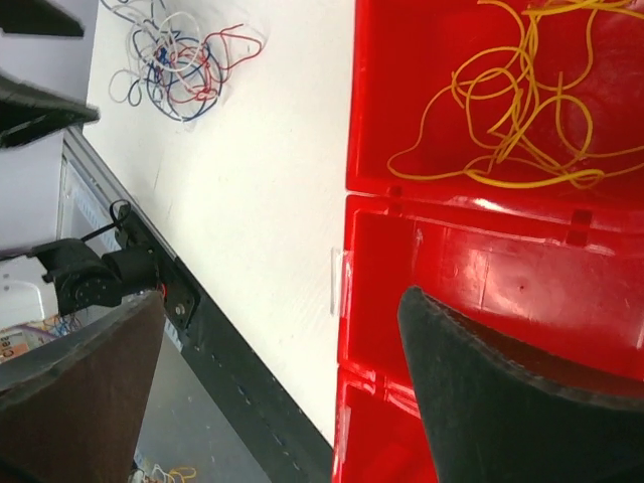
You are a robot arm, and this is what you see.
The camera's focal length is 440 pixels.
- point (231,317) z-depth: 50.1 cm.
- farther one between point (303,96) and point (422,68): Point (303,96).
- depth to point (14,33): 34.6 cm.
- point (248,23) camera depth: 39.2 cm.
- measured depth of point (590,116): 22.8 cm.
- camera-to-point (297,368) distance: 44.7 cm.
